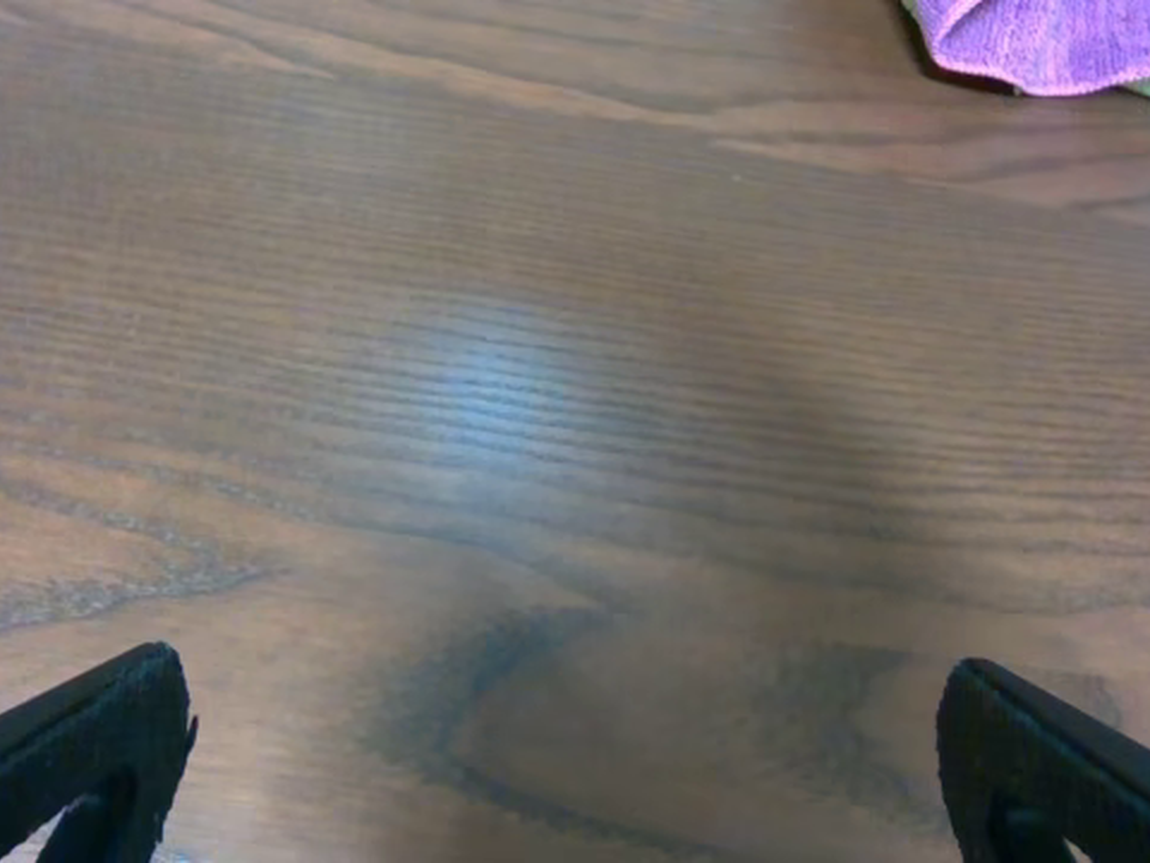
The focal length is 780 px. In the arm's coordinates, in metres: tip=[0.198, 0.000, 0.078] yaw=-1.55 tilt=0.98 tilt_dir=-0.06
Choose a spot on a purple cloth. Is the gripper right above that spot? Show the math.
Purple cloth: at (1060, 46)
Where the gripper would land: (507, 797)
Gap right in the image ≈ 0.216 m
Gap up in the image ≈ 0.286 m
Image right, in the arm's axes = (cos(yaw), sin(yaw)) = (cos(-1.55), sin(-1.55)) = (0.021, -1.000)
Image up, in the arm's axes = (-sin(yaw), cos(yaw)) = (1.000, 0.021)
Move = gap right · image right + gap up · image up = 0.216 · (0.021, -1.000) + 0.286 · (1.000, 0.021) = (0.291, -0.210) m
New position = tip + move = (0.198, 0.000) + (0.291, -0.210) = (0.489, -0.210) m
Length of the move = √(0.291² + (-0.210)²) = 0.359 m
Lined up (within 0.02 m)? 0.359 ≥ 0.02, so no
